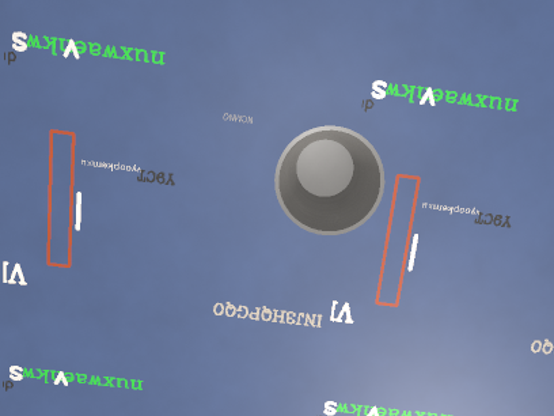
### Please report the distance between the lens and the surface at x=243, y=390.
52.1cm

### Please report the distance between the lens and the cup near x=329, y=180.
47.6cm

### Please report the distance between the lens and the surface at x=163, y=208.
49.1cm

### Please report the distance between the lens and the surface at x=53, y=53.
47.1cm

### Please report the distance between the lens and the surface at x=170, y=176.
48.5cm

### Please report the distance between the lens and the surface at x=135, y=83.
47.2cm

